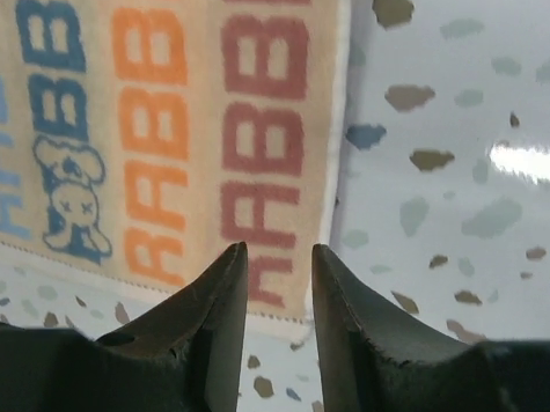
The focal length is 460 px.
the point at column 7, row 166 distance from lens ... 29.5cm
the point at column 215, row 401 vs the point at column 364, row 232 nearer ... The point at column 215, row 401
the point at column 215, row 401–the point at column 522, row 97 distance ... 17.1cm
